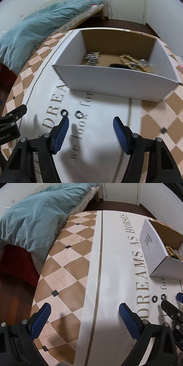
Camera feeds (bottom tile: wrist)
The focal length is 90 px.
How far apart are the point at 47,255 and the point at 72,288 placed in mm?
126

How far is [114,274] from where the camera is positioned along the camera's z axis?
0.163 metres

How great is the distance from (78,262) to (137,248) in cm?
15.1

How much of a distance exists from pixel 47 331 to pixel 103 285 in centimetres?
14.0

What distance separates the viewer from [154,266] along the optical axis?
0.130 metres

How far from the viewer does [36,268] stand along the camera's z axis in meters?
0.279

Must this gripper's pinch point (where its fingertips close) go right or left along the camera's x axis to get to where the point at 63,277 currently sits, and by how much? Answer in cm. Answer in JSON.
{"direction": "left", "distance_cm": 4.6}

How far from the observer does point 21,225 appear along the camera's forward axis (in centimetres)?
14.6

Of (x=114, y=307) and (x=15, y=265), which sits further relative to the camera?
(x=15, y=265)

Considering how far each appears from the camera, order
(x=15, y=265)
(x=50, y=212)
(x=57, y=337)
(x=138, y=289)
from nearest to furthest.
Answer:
(x=57, y=337), (x=138, y=289), (x=50, y=212), (x=15, y=265)

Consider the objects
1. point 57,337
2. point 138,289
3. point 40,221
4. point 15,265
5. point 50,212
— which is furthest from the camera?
point 15,265

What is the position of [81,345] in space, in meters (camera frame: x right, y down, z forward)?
(-0.015, 0.120, 0.108)

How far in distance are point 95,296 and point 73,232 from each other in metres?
0.202

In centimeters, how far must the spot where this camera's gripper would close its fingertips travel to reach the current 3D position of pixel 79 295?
2.5

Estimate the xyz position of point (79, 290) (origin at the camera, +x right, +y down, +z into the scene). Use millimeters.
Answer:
(-21, 30, 155)

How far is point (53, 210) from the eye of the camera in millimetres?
199

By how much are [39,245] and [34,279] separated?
0.238 metres

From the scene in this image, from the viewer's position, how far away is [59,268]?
7.15 inches

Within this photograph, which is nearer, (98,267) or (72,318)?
(72,318)

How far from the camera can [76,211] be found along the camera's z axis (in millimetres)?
373

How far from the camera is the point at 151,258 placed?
5.62 inches

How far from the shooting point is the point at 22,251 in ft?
0.726

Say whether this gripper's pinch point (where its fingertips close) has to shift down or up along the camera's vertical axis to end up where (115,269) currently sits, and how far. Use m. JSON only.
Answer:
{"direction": "up", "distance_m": 0.050}

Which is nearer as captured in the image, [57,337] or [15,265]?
[57,337]

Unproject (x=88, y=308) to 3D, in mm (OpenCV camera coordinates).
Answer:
(-4, 57, 139)

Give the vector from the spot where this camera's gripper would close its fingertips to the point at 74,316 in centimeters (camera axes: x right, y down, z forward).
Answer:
(-1.7, 3.1, 0.6)

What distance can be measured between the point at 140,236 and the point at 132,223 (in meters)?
0.102
